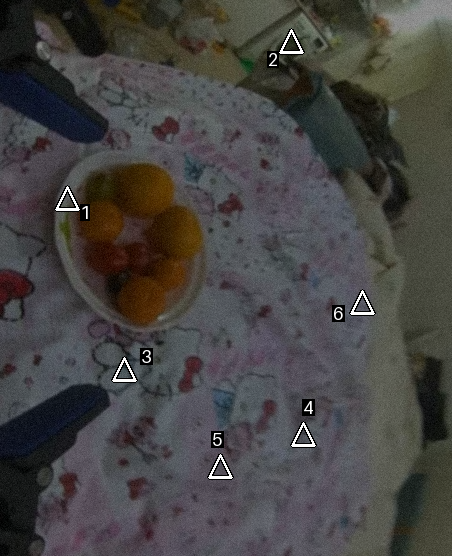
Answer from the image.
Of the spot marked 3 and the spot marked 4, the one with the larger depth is the spot marked 4.
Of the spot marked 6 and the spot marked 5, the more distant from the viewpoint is the spot marked 6.
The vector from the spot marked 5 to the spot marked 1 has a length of 13.0 inches.
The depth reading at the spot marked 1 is 9.2 inches.
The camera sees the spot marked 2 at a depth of 79.4 inches.
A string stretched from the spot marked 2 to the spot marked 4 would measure 115.2 inches.
